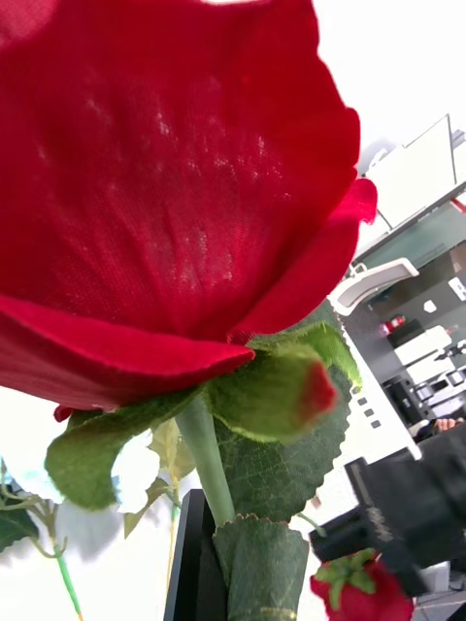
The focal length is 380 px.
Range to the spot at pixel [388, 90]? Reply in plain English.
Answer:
The picture puts the spot at pixel [388, 90] at a depth of 2.55 m.
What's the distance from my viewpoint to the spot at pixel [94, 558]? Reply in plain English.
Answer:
From the lens, the spot at pixel [94, 558] is about 0.30 m away.
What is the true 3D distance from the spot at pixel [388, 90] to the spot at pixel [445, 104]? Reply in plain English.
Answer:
Measured point to point, the spot at pixel [388, 90] and the spot at pixel [445, 104] are 0.44 m apart.
